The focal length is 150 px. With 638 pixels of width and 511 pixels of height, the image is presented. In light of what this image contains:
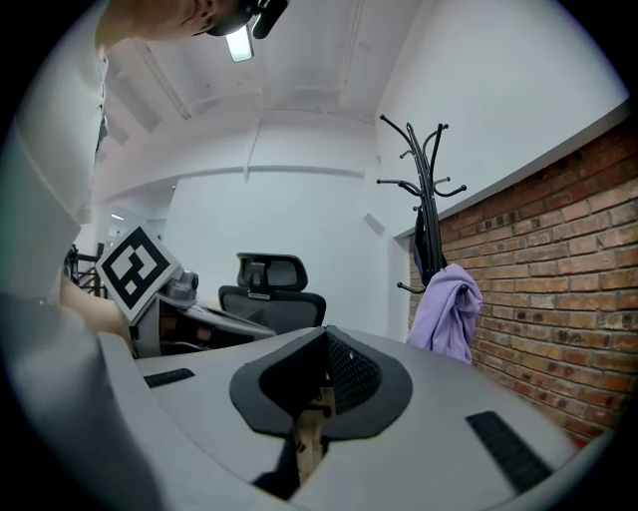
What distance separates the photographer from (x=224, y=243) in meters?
1.27

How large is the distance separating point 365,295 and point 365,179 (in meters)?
1.14

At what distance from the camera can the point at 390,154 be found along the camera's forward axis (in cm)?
119.2

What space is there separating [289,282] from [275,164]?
4.337 feet

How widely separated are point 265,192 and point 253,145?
0.65m

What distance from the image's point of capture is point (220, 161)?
1.35 m

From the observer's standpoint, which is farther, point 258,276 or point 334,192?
point 334,192

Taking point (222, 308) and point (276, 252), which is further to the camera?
point (276, 252)

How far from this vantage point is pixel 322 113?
150.3 centimetres

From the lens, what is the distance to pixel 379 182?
60.7 centimetres

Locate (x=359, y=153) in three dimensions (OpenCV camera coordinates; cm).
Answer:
(38.6, -109.9, 144.2)

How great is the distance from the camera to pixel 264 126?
1434 mm

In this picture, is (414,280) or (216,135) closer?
(414,280)

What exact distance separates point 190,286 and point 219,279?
1363 millimetres

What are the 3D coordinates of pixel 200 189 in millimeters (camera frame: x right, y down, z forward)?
(-1388, -729, 1339)

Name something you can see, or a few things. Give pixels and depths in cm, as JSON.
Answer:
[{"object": "rack", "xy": [424, 169], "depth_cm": 44.5}, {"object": "lilac garment", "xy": [445, 311], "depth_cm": 28.9}]

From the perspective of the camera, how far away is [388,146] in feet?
4.00

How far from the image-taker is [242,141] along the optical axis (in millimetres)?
1391
